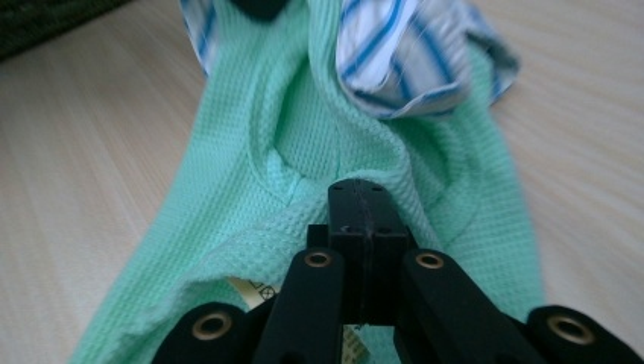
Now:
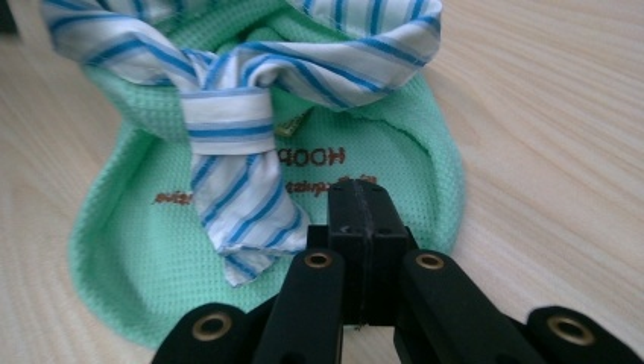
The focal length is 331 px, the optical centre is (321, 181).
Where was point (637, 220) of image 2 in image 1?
out of view
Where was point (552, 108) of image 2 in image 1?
out of view
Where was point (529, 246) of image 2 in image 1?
out of view
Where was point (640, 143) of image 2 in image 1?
out of view
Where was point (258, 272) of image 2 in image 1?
out of view
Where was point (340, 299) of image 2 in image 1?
on the gripper
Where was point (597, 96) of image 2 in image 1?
out of view
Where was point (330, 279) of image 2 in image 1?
on the gripper
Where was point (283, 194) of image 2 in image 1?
out of view
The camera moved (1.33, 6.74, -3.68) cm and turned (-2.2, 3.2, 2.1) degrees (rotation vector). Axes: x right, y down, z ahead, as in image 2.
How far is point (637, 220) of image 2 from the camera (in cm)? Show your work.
Same point in image 1: out of view, so can't triangulate
Depth by eye ≈ 12.9 cm
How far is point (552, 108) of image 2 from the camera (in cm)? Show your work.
Same point in image 1: out of view, so can't triangulate
Depth by eye ≈ 15.6 cm
